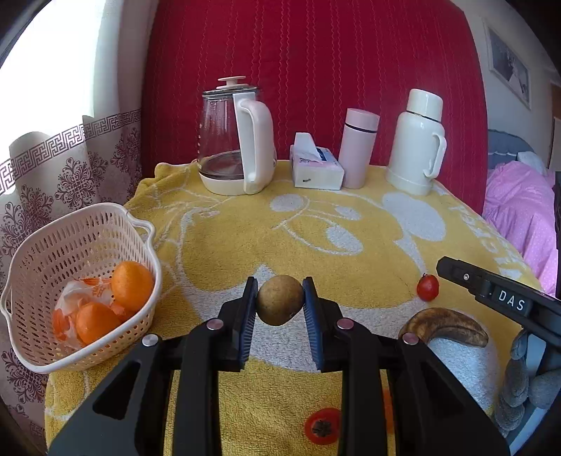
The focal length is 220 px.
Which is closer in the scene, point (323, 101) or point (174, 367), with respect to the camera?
point (174, 367)

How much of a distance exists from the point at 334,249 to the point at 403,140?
338mm

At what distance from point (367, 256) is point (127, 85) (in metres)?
0.890

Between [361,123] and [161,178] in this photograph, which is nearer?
[361,123]

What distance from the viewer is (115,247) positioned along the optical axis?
0.204 metres

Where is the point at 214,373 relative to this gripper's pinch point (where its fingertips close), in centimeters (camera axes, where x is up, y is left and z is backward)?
(-1.0, 2.0, 7.6)

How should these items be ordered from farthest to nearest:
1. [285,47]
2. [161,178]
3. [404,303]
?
[285,47] → [161,178] → [404,303]

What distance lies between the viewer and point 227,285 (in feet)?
0.693

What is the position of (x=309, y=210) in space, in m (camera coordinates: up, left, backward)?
(0.030, -0.048, -0.328)

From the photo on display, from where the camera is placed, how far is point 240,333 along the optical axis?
73 millimetres

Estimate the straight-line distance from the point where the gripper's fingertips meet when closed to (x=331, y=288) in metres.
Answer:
0.104

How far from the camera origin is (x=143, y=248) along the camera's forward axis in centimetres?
16.2

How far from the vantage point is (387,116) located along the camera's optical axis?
708 mm

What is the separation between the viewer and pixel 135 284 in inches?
5.27

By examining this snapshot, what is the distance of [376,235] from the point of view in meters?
0.287

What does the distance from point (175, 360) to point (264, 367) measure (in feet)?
0.351

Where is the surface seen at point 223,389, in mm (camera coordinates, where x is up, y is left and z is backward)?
(-119, 41, -126)

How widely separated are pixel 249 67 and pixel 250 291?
32.05 inches

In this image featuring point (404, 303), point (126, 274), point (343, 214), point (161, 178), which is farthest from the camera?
point (161, 178)

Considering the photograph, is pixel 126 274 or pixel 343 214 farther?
pixel 343 214

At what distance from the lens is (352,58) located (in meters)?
0.611

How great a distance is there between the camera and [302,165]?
1.251ft

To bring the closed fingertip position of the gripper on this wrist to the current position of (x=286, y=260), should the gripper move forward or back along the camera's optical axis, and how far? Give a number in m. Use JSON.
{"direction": "forward", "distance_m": 0.114}

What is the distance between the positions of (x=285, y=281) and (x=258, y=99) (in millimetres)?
317

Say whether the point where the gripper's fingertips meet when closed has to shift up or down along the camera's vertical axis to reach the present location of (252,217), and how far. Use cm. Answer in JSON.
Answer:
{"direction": "up", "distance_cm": 5.3}

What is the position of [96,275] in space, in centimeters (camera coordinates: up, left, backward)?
(-5.5, 21.8, -18.5)

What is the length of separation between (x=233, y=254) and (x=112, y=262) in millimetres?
155
